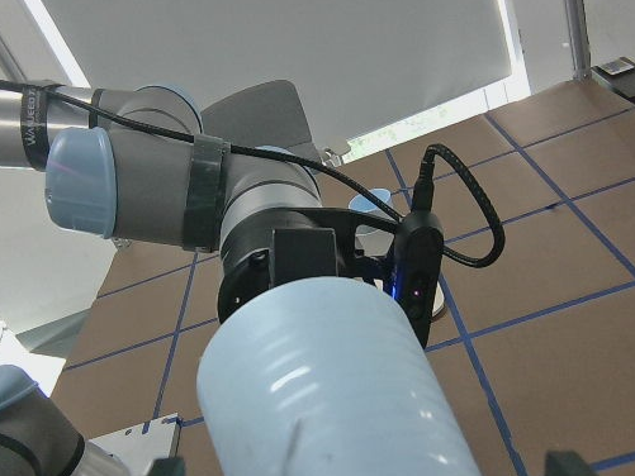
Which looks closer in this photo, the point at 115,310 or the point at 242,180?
the point at 242,180

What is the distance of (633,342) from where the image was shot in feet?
2.252

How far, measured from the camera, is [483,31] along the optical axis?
233.3cm

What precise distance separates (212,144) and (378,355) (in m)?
0.262

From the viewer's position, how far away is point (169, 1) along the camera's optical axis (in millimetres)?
2219

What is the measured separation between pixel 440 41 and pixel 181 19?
3.275 feet

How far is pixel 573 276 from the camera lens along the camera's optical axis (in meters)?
0.815

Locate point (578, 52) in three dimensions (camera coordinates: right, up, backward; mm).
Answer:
(585, 416, -1333)

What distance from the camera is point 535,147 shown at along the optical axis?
1159 millimetres

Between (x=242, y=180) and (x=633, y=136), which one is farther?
(x=633, y=136)

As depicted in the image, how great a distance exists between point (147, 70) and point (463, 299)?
6.122 ft

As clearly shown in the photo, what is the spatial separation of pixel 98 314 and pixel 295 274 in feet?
3.616

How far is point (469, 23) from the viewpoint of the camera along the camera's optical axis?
7.591ft

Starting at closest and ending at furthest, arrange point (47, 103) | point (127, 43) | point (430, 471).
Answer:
point (430, 471)
point (47, 103)
point (127, 43)

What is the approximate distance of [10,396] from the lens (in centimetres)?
63.8

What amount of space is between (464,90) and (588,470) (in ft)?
8.071

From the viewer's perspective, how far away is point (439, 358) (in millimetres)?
778

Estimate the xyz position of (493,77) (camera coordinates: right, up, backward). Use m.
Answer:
(0.718, 0.653, -2.425)

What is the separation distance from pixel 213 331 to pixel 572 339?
585mm

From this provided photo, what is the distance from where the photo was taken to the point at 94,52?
7.487 ft

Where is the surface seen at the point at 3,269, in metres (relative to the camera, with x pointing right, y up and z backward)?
(-1.532, -0.152, -2.869)

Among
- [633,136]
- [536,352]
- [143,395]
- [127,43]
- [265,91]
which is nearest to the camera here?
[536,352]

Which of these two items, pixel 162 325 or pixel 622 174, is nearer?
pixel 622 174
